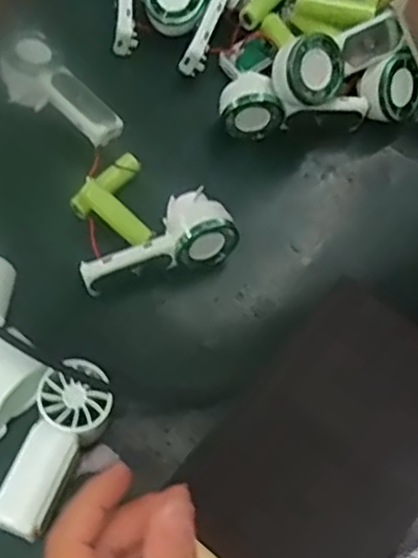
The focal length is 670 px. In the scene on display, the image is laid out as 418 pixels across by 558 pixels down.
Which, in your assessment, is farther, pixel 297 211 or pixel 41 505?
pixel 297 211

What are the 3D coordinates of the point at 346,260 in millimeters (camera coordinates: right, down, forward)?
(83, -10, 423)

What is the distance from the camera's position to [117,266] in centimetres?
38.7

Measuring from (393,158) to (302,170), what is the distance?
0.060 metres

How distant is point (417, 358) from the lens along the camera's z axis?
0.401 metres

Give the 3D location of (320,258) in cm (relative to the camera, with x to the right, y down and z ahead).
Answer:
(6.7, -1.1, 42.4)

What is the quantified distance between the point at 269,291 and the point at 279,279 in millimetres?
11

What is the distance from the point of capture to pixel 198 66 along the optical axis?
18.17 inches

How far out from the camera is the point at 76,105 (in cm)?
42.1

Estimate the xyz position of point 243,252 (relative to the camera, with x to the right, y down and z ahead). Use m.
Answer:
(0.021, -0.016, 0.428)

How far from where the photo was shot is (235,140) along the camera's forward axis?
46.3cm

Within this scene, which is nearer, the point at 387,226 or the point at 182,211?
the point at 182,211

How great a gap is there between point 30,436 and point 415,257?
0.260 metres

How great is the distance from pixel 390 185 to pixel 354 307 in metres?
0.097

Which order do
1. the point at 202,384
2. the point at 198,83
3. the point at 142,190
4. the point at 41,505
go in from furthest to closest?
1. the point at 198,83
2. the point at 142,190
3. the point at 202,384
4. the point at 41,505

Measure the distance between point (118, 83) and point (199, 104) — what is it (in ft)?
0.187

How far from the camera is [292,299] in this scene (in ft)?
1.354

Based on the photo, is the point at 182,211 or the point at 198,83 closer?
the point at 182,211

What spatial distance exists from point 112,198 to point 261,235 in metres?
0.097

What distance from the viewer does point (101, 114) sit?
16.58 inches

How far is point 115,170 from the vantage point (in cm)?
42.5

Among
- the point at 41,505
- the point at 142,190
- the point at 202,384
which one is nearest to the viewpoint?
the point at 41,505

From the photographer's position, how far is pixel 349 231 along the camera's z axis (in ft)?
1.428
